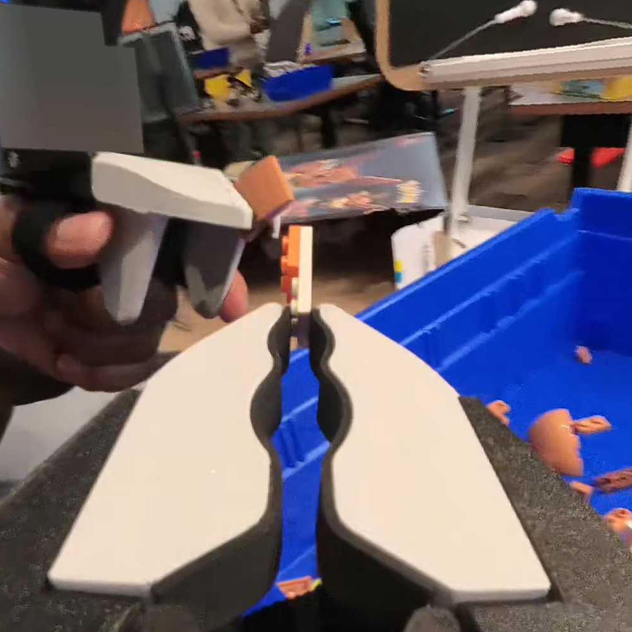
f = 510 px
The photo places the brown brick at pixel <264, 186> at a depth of 15.9 centimetres.
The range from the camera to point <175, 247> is 22.0 centimetres.
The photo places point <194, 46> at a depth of 360.2 centimetres.
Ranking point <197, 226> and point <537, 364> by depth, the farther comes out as point <537, 364>.
